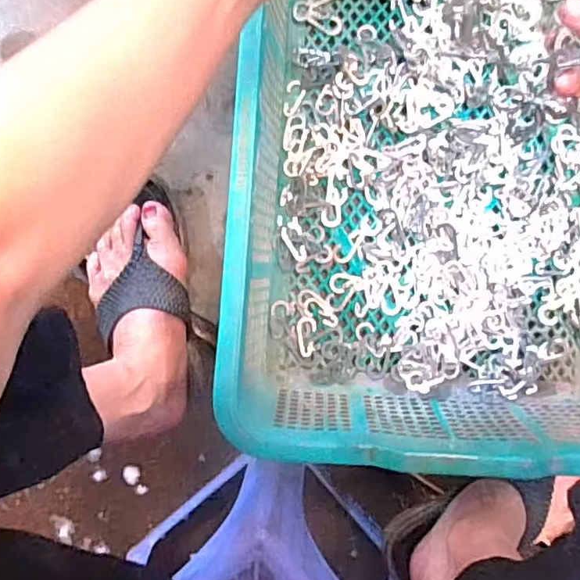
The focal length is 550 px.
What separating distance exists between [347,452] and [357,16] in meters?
0.404

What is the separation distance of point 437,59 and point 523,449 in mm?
359

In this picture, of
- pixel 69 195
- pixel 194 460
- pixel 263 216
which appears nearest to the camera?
pixel 69 195

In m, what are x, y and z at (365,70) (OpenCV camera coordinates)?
(0.074, -0.215, 0.513)

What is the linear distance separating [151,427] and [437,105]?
40.0 centimetres

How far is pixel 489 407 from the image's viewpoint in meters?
0.509

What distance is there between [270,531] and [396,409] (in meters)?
0.152

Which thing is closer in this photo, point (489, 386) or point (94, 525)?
point (489, 386)

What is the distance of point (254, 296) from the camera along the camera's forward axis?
19.88 inches

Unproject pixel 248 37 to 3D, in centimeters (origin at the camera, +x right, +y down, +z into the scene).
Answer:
(-3.2, -19.4, 40.7)

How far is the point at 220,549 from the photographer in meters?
0.523

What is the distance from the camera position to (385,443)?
42.4 cm

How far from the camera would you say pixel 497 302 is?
0.510m

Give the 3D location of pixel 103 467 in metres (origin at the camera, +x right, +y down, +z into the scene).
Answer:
(-0.226, 0.214, 0.712)

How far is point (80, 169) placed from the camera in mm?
223

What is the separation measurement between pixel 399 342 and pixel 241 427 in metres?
0.184

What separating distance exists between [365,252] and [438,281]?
0.076 m

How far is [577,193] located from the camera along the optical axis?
0.509m

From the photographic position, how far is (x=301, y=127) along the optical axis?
524mm

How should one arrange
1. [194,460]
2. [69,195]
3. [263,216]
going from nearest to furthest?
[69,195] < [263,216] < [194,460]

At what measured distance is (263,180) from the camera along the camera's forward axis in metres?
0.480

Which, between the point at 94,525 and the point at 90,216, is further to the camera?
the point at 94,525

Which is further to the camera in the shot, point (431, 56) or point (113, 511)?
point (113, 511)
